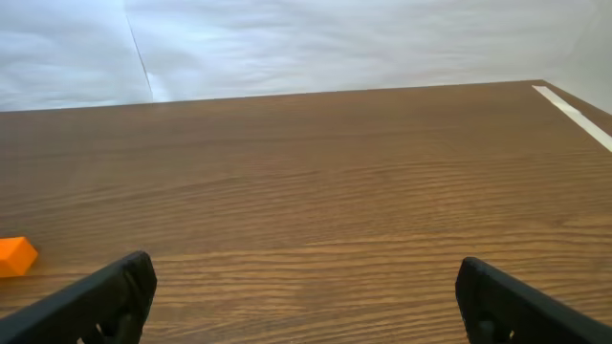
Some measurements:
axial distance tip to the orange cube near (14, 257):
5.6 inches.
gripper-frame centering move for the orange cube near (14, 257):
10.8 inches to the left, 5.2 inches down.
